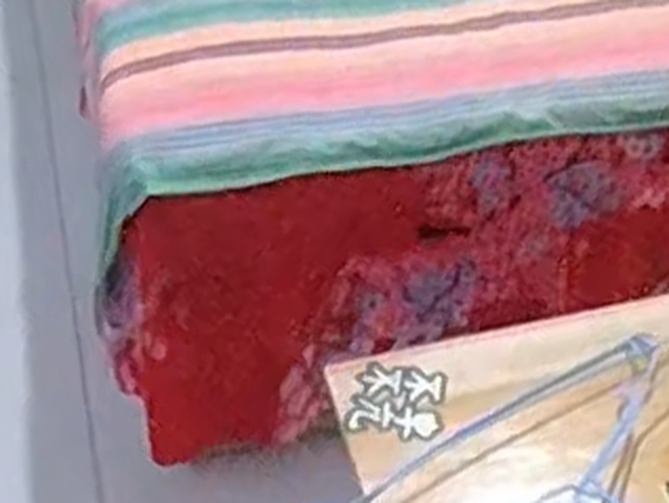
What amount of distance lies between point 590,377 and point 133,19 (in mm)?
785

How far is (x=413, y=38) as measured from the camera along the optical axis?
1418 mm

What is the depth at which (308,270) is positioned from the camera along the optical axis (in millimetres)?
1366

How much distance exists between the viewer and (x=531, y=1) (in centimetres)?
147.2

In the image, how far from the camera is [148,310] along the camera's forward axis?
1361 millimetres

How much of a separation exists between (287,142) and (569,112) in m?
0.319

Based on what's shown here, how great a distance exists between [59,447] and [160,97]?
0.506 meters

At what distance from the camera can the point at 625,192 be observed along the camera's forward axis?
4.608ft

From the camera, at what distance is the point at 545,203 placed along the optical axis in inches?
54.74

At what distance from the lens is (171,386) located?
4.597ft

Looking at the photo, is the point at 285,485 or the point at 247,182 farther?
the point at 285,485

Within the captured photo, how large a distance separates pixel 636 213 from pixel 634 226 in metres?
0.019

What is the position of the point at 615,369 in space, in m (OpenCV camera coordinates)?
(0.226, 0.095, 0.964)

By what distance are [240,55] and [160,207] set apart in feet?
0.764

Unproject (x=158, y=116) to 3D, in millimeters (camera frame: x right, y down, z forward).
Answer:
(-199, -152, 1361)

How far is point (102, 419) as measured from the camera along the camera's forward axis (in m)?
1.530

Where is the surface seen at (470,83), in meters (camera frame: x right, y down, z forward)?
(0.150, -0.186, 1.329)

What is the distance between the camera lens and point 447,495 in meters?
0.890

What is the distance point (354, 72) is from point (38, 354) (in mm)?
619

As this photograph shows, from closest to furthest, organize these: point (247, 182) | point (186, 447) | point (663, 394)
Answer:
point (663, 394) → point (247, 182) → point (186, 447)

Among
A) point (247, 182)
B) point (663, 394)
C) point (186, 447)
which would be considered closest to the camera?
point (663, 394)

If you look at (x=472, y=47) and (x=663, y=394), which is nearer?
(x=663, y=394)

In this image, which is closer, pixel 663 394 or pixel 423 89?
pixel 663 394
